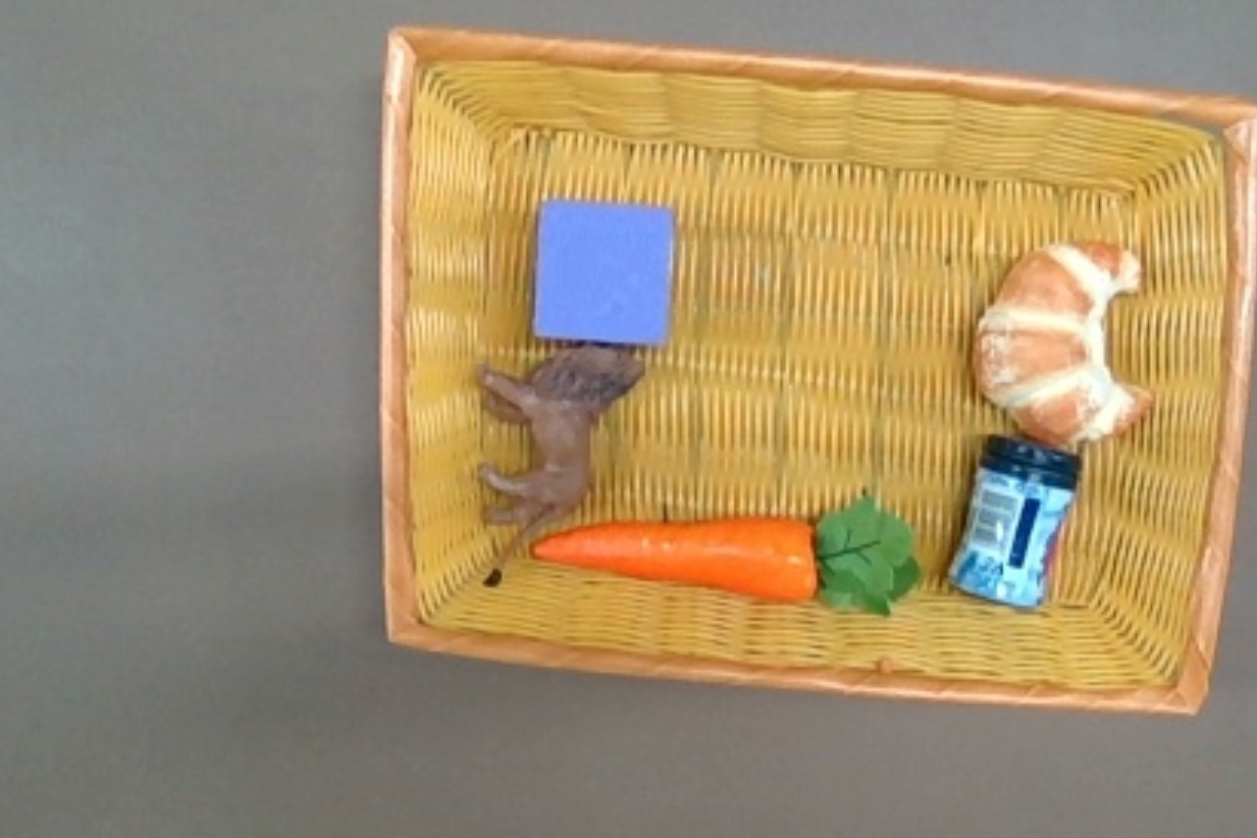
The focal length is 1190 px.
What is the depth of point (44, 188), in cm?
59.5
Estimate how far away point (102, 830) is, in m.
0.633
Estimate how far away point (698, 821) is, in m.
0.632
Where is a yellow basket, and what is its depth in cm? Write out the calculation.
Location: (857, 200)
Edges: (383, 339), (1242, 408)
Size in the image = √((1242 − 383)² + (408 − 339)²) = 862 px
True size ≈ 39.4 cm
Distance from the camera = focal length × true size ÷ size in the image = 1190 × 39.4 ÷ 862 = 54.4 cm
